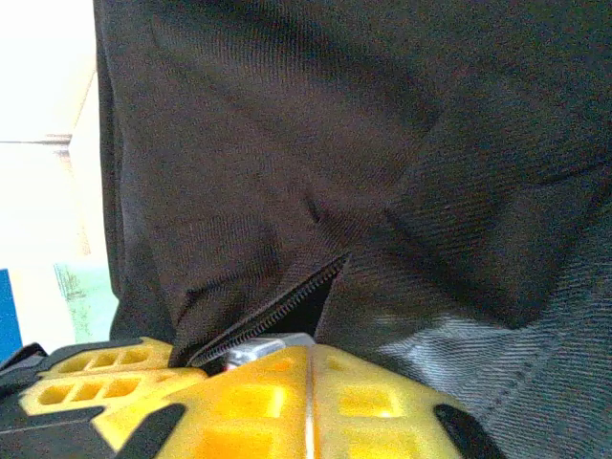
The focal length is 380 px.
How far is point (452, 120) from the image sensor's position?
87mm

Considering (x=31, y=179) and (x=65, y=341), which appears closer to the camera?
(x=65, y=341)

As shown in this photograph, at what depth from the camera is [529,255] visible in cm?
7.9

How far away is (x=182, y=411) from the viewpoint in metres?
0.06

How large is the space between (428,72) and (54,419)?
15.4 cm

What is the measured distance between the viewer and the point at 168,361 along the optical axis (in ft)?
0.48

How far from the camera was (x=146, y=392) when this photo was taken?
0.430ft

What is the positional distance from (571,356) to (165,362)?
13.4 centimetres

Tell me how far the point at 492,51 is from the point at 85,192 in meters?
0.76

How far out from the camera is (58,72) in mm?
572

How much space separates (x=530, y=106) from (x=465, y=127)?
0.045 ft

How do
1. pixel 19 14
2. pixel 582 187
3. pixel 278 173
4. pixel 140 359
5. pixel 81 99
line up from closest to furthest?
pixel 582 187
pixel 278 173
pixel 140 359
pixel 19 14
pixel 81 99

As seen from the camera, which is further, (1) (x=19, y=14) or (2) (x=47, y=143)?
(2) (x=47, y=143)

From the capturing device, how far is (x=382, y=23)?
0.323ft

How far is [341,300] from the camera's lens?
0.308 feet

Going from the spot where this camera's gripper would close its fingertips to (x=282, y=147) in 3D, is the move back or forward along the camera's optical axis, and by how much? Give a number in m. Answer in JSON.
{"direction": "forward", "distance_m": 0.031}

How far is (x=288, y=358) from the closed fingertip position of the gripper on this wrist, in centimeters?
1.4

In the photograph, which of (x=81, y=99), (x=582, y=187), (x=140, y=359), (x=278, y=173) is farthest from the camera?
(x=81, y=99)

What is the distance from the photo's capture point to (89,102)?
0.60 meters

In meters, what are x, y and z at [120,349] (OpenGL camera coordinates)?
(-0.078, -0.051, -0.159)

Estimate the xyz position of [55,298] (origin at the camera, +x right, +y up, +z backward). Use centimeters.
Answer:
(-34.6, -9.7, -51.9)

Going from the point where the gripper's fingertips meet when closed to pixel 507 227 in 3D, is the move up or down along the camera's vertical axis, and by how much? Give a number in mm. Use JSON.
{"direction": "up", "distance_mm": 34}

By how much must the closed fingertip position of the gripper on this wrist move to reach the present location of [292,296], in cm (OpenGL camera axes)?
(-0.5, 1.4, -1.7)

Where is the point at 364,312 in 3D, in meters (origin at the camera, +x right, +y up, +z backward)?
(0.015, -0.020, -0.093)

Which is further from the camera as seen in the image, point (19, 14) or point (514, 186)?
point (19, 14)

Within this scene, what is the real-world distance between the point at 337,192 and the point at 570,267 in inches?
2.42
